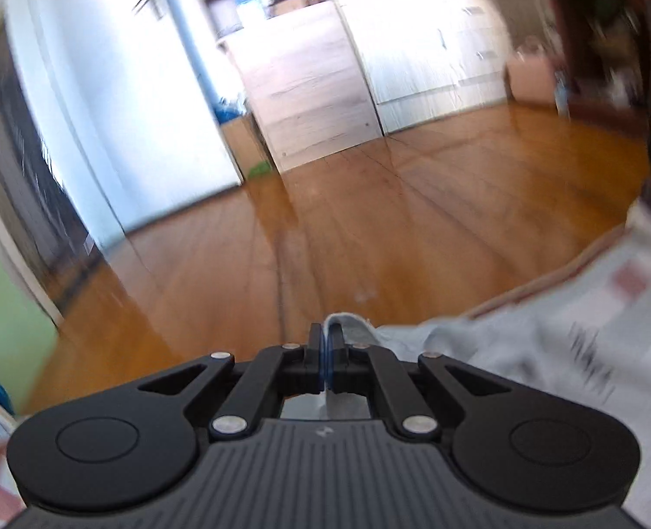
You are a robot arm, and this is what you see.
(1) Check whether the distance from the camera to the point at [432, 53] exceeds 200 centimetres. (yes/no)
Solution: No.
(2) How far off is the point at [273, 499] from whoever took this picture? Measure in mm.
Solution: 43 millimetres.
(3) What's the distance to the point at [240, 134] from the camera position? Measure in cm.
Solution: 128.8 centimetres.
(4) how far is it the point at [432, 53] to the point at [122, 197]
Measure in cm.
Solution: 160.6 centimetres.
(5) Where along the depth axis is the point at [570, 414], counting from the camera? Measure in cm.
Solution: 5.4 centimetres.
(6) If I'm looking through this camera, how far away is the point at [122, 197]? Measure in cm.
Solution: 138.1 centimetres.
